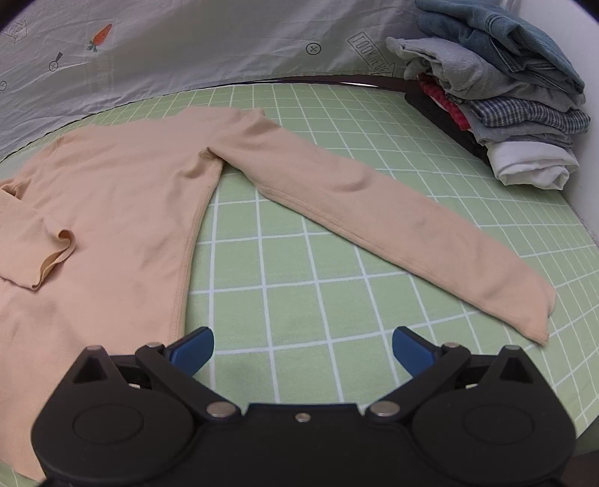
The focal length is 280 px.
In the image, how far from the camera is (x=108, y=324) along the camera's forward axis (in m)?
0.156

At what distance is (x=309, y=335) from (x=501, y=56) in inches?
15.27

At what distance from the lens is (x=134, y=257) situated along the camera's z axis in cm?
19.6

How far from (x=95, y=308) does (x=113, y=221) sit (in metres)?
0.097

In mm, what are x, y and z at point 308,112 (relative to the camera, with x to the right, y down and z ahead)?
(3, -228, 391)

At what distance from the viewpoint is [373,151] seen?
1.079ft

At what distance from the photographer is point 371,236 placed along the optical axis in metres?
0.230

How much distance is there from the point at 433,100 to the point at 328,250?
394mm

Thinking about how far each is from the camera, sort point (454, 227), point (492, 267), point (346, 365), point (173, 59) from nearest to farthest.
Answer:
1. point (346, 365)
2. point (492, 267)
3. point (454, 227)
4. point (173, 59)

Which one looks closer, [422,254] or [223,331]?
[223,331]

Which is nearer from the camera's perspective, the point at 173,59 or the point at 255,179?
the point at 255,179

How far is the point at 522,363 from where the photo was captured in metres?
0.065

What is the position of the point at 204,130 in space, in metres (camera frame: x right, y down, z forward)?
(-0.134, -0.169, 0.324)

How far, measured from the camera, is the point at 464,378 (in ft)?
0.246

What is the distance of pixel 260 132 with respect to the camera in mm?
308

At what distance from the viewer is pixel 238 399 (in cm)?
14.8

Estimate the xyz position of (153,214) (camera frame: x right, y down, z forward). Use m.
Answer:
(-0.139, -0.041, 0.225)

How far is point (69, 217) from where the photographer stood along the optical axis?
0.219 metres

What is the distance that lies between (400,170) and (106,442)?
34.2 cm

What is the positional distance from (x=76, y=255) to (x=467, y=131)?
20.81 inches

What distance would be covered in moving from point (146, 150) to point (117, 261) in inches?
7.07

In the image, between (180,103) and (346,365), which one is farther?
(180,103)

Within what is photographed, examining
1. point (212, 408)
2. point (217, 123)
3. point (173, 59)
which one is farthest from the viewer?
point (173, 59)
